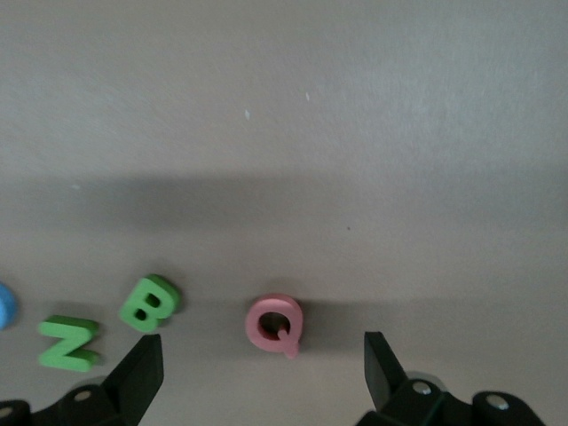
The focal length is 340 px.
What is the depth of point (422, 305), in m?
0.193
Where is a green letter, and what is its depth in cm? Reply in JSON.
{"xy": [153, 301], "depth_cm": 19.8}
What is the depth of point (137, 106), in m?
0.184
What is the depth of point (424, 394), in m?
0.100
